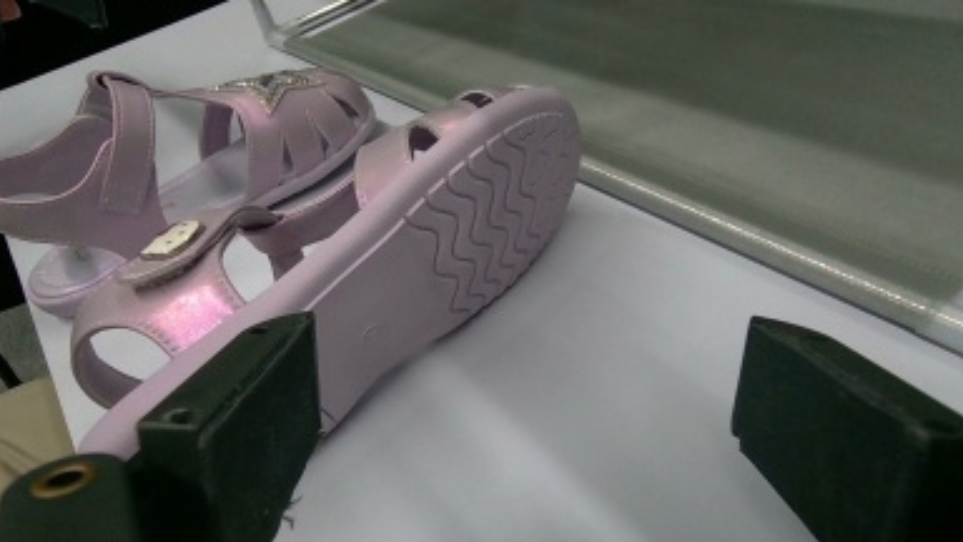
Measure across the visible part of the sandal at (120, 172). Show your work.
True size ≈ 14.5 cm
Edges: (7, 235), (308, 70)
Size in the image = sqrt((308 - 7)^2 + (235 - 70)^2) = 343 px
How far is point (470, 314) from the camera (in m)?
0.18
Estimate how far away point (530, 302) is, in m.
0.19
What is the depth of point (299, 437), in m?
0.09
